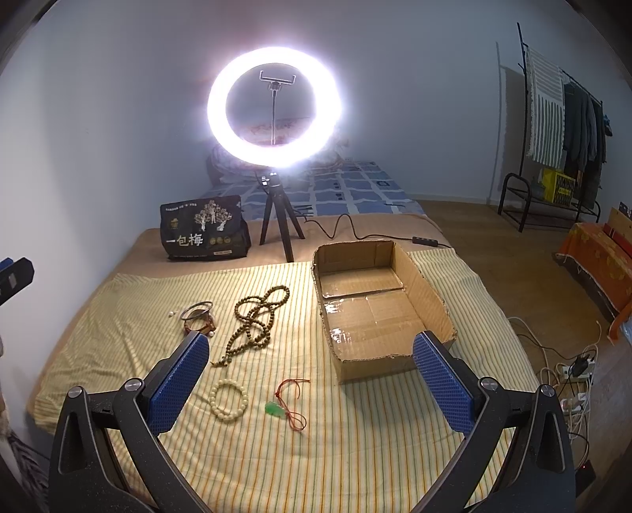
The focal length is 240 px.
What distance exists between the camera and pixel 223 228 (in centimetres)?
54.4

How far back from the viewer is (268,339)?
1.165 ft

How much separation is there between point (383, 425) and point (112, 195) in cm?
87.0

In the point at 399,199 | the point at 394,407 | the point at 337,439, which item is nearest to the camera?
the point at 337,439

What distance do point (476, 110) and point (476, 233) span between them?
3.388 ft

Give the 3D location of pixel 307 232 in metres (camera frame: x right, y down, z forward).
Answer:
(-0.009, -0.081, 0.662)

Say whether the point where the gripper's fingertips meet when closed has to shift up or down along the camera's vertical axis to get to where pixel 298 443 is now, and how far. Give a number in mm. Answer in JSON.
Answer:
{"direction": "down", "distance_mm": 173}

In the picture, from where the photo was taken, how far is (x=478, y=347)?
30.4 cm

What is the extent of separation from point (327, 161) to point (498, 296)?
3.535ft

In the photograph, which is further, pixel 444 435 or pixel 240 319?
pixel 240 319

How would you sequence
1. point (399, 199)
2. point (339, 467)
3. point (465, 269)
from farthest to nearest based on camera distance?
point (399, 199) → point (465, 269) → point (339, 467)

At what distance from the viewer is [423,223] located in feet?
2.218

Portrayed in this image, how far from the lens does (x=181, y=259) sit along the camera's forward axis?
0.583m

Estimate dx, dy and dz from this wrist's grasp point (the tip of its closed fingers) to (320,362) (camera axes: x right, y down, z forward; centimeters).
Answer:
(1.3, 10.4, 19.3)

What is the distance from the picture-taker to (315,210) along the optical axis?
2.688 feet

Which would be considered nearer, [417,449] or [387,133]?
[417,449]

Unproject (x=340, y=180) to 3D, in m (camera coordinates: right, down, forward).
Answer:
(0.147, -0.411, 1.161)

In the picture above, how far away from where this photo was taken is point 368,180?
1160mm

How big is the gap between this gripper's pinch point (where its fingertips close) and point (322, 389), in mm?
202

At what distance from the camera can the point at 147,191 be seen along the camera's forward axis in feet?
2.386

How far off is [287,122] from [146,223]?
2.804 ft

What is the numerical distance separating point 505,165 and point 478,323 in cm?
205.1

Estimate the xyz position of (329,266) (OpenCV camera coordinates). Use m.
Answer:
(0.036, 0.009, 0.482)

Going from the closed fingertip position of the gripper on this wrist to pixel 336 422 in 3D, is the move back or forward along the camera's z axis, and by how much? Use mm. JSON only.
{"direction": "forward", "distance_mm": 116}

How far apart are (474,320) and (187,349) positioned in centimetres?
43.5

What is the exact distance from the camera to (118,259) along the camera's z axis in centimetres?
59.3

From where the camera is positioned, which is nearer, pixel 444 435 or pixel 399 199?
pixel 444 435
